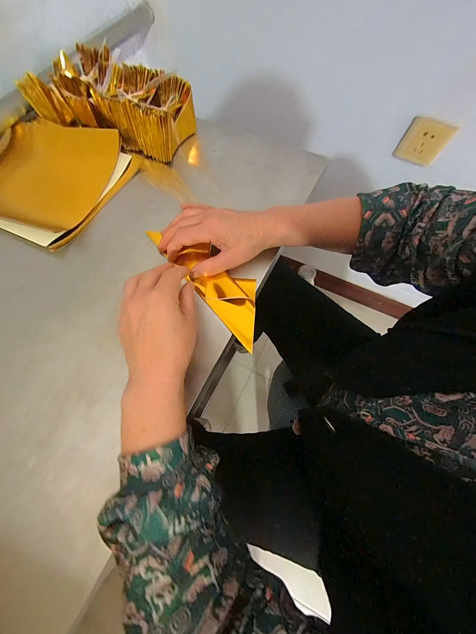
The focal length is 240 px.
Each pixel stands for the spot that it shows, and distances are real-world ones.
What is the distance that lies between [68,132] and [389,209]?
51.3cm

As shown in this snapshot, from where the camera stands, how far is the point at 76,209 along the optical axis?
38.3 centimetres

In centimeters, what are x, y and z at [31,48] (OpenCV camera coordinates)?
(-39.4, -51.3, 45.4)

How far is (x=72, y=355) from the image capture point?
0.295 m

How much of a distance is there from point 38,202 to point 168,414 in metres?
0.401

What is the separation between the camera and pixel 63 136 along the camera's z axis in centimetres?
39.4

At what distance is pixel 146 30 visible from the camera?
575 mm

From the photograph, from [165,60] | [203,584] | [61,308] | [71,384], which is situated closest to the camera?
[203,584]

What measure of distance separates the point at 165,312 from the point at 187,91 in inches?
15.78

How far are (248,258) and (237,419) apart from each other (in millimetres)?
814

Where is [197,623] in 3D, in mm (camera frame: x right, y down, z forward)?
(-26, 198, 153)

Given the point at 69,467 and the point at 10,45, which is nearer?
the point at 69,467

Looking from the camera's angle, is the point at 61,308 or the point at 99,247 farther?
the point at 99,247

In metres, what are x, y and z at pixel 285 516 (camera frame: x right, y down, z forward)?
(0.073, 0.304, 0.362)

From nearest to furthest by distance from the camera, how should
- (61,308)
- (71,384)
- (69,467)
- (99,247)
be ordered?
1. (69,467)
2. (71,384)
3. (61,308)
4. (99,247)

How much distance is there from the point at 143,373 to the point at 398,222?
34.8 cm

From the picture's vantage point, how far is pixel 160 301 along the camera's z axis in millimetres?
227

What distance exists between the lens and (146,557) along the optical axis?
0.162 metres

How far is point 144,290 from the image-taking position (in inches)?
9.22

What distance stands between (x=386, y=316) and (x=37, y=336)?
1.221 metres

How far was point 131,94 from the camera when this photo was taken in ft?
1.331

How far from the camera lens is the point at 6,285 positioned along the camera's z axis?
1.116 ft

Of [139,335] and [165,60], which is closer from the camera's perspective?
[139,335]
